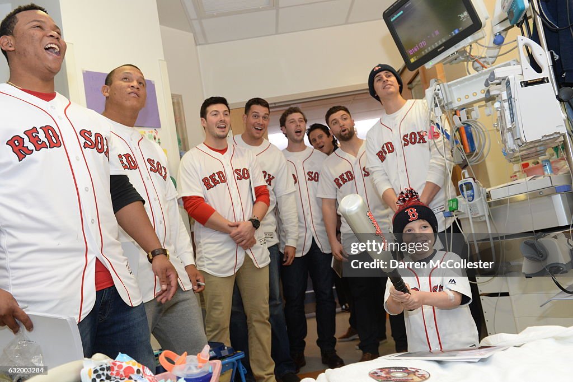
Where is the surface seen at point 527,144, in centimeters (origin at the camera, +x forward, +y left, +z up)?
(203, -100, 19)

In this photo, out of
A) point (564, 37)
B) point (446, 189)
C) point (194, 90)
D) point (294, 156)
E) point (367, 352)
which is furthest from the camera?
point (194, 90)

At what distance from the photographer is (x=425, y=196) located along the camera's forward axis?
2.73m

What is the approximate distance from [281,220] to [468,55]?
1654 millimetres

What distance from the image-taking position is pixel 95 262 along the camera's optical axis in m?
1.44

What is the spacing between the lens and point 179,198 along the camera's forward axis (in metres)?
3.06

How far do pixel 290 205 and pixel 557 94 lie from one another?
6.06 ft

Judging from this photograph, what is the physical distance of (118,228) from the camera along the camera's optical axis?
2051mm

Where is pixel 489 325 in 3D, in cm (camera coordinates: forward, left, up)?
(261, -108, -72)

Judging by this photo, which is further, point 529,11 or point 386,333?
point 386,333

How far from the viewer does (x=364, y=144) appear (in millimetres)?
3623

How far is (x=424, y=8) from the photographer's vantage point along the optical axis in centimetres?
257

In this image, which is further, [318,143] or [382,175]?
[318,143]

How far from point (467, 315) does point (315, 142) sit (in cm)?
247

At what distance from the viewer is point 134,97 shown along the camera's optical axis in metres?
2.37

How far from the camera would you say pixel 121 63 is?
314 cm

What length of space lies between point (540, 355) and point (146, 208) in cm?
161

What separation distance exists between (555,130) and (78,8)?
106 inches

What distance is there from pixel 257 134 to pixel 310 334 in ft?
6.53

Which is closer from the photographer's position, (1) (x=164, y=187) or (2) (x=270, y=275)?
(1) (x=164, y=187)

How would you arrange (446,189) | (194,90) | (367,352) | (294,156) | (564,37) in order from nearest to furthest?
1. (564,37)
2. (446,189)
3. (367,352)
4. (294,156)
5. (194,90)

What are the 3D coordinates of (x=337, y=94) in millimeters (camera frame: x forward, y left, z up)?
(5395, -567, 1063)

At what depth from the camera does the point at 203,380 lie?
1062 mm
